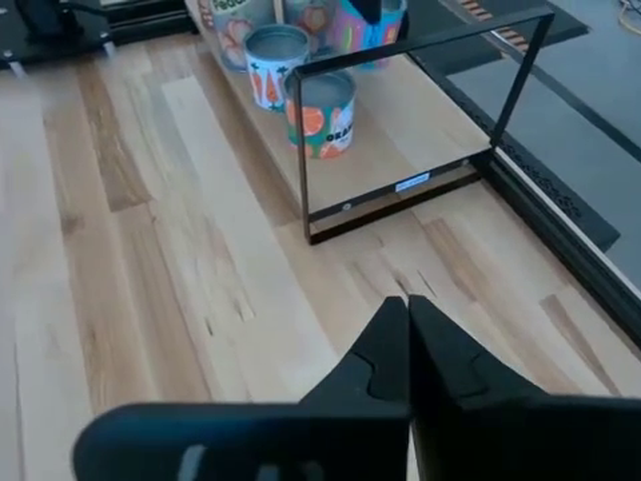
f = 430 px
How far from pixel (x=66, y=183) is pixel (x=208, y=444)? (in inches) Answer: 19.3
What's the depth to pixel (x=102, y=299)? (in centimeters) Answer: 37.7
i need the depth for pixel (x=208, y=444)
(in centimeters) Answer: 3.7
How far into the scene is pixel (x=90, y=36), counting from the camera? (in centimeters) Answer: 56.8
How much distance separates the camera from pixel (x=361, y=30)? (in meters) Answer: 0.431
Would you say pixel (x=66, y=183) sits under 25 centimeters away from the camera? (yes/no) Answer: No.
